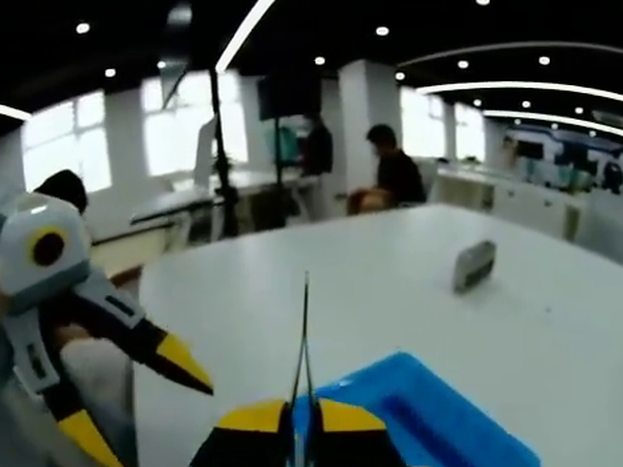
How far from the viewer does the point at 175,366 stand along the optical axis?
0.161 meters

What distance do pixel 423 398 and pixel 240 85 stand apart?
4484 millimetres

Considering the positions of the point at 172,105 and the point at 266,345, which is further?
the point at 172,105

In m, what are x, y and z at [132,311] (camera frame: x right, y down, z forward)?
(-0.130, 0.054, 0.170)

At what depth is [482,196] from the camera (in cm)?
266.1

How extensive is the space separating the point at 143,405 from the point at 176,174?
414.1 centimetres

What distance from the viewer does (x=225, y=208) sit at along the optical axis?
0.976 meters

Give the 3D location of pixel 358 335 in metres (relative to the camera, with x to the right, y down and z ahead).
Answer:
(0.062, 0.131, 0.344)

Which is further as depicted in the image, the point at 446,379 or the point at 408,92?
the point at 408,92

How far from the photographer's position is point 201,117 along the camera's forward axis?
370.4 cm

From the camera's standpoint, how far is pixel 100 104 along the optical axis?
3.067 metres

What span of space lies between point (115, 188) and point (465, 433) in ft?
15.131

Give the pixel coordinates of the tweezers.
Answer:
[304,341]

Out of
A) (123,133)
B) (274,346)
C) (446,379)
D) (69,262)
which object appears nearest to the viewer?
(69,262)

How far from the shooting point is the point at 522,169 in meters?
3.517

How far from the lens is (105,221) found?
11.630ft

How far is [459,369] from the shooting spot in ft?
0.873

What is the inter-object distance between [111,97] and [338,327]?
468.1 cm

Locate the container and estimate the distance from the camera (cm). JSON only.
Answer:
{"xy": [455, 442], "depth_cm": 16.2}
